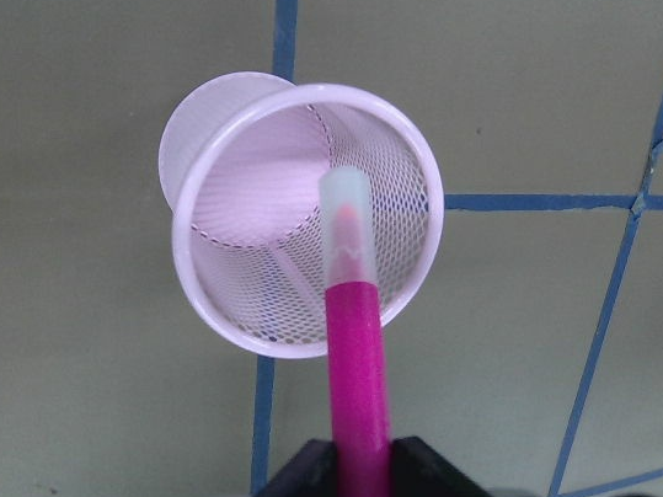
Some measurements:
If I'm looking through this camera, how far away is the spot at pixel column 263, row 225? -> 273 mm or so.
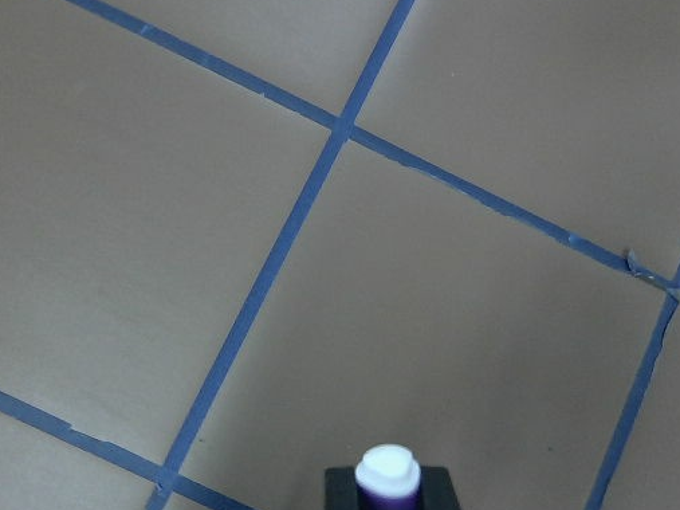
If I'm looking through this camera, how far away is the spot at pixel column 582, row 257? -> 409 mm or so.
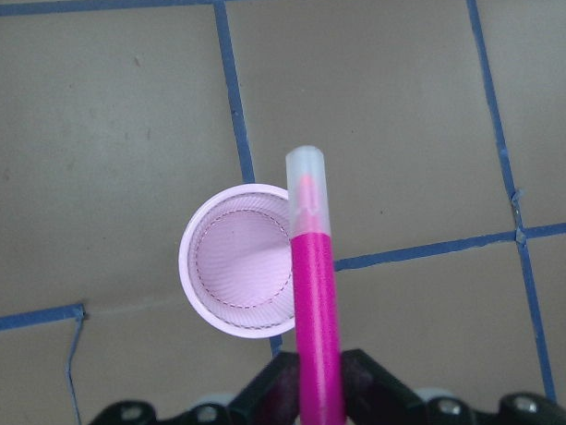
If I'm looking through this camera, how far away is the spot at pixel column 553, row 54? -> 420 mm or so.
